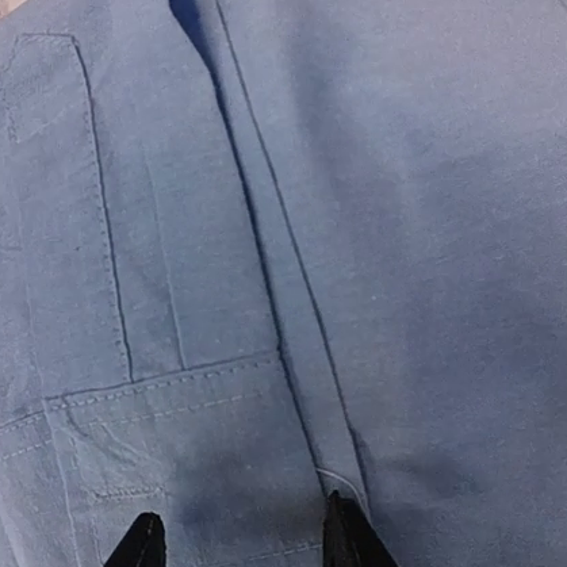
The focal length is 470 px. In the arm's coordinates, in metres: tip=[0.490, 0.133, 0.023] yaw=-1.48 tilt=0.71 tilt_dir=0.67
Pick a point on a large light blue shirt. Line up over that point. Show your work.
Large light blue shirt: pixel (416, 246)
Spot straight below the gripper: (243, 526)
Offset right in the picture ≈ 0.039 m
Offset up in the picture ≈ 0.062 m
Picture right, in the arm's axes = (cos(yaw), sin(yaw)) = (cos(-1.48), sin(-1.48)) = (0.091, -0.996)
Picture up, in the arm's axes = (-sin(yaw), cos(yaw)) = (0.996, 0.091)
Move = offset right * picture right + offset up * picture up = 0.039 * (0.091, -0.996) + 0.062 * (0.996, 0.091) = (0.065, -0.033) m
Goal = tip + move = (0.490, 0.133) + (0.065, -0.033) = (0.555, 0.100) m
Distance to move = sqrt(0.065^2 + (-0.033)^2) = 0.073 m
Already lined up (within 0.02 m)? 0.073 >= 0.02, so no
